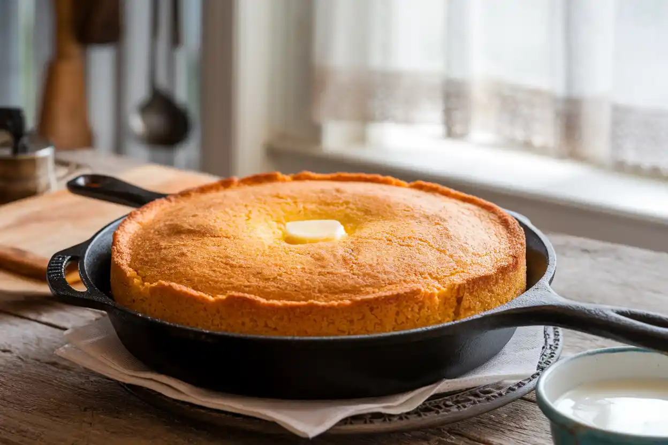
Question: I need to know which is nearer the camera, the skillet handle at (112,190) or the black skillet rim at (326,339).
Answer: the black skillet rim

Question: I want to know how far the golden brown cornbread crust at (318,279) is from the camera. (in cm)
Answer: roughly 68.0 centimetres

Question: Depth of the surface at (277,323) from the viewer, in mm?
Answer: roughly 652 millimetres

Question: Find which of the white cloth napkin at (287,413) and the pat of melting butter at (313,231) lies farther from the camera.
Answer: the pat of melting butter

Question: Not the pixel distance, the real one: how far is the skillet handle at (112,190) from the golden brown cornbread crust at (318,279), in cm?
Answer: roughly 24.3 centimetres

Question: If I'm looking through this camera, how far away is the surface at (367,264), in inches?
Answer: roughly 27.4 inches

